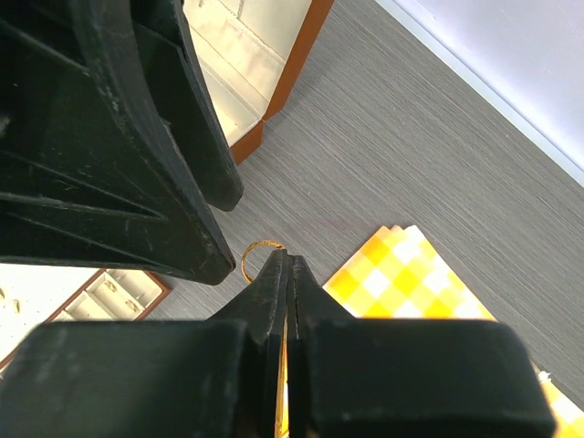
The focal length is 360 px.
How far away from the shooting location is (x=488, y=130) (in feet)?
1.525

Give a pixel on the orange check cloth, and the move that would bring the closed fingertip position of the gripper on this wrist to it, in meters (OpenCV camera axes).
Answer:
[383,274], offset (0.104, 0.044, 0.250)

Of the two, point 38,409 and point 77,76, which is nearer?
point 38,409

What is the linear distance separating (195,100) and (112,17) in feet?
0.224

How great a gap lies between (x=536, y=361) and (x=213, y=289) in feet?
1.253

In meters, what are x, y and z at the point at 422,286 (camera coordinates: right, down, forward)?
(0.146, 0.077, 0.406)

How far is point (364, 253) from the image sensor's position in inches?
15.76

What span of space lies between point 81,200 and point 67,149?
1.4 cm

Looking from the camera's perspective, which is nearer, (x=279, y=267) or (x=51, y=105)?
(x=51, y=105)

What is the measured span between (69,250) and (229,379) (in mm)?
94

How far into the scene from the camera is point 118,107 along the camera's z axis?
7.4 cm

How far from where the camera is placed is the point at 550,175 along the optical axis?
18.37 inches

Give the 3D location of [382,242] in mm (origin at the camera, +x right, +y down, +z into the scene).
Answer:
(101, 27, 404)

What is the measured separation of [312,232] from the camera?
404 mm

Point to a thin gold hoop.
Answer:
(258, 243)

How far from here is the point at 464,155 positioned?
0.452 meters

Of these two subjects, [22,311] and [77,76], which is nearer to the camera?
[77,76]

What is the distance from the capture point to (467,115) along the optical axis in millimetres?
464

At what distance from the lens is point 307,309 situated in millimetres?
85
